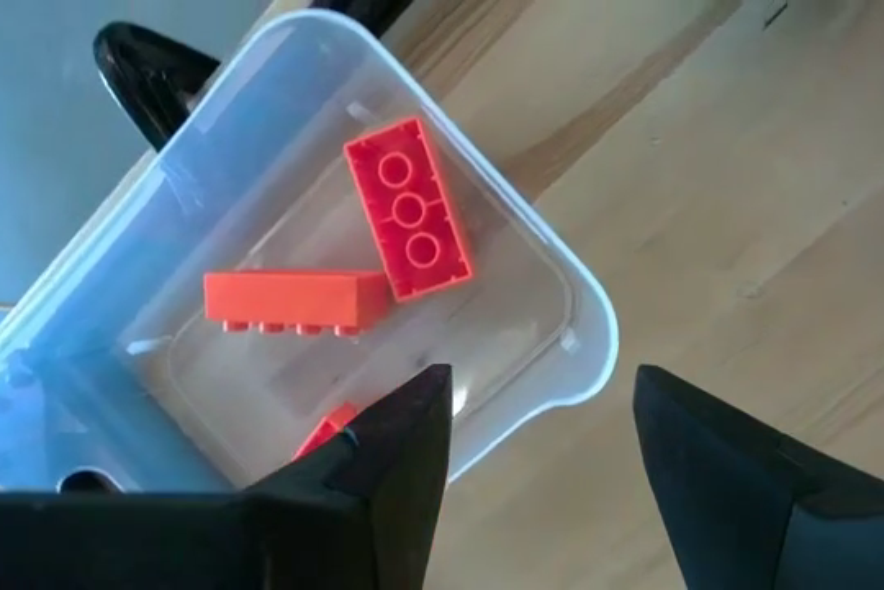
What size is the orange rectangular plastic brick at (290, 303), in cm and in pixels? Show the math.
Real span ≈ 7.2 cm
Endpoints: (205, 303), (390, 303)
Span in the image = 390 − 205 = 185 px
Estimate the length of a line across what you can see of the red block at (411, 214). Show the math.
Real span ≈ 6.5 cm
Endpoints: (382, 129), (437, 289)
Span in the image = √((437 − 382)² + (289 − 129)²) = 169 px
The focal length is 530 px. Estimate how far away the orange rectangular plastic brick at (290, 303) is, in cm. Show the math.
Distance = focal length × real span / span in the image = 530 × 7.2 / 185 = 20.6 cm
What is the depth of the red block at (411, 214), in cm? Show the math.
Distance = focal length × real span / span in the image = 530 × 6.5 / 169 = 20.4 cm
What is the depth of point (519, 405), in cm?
22.3
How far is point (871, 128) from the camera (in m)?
0.20
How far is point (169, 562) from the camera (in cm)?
3.6
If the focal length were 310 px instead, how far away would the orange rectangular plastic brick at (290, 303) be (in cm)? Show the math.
Distance = focal length × real span / span in the image = 310 × 7.2 / 185 = 12.1 cm
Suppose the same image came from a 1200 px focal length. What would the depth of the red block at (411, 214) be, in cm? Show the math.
Distance = focal length × real span / span in the image = 1200 × 6.5 / 169 = 46.2 cm
